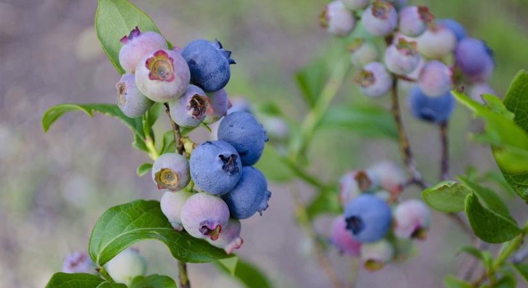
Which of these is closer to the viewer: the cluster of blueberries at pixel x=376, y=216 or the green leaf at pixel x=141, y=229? The nearer one is the green leaf.
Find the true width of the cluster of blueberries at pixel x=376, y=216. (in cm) 3.2 centimetres, roughly.
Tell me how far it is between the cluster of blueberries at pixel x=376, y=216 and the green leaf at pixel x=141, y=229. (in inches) Just about 3.0 inches.
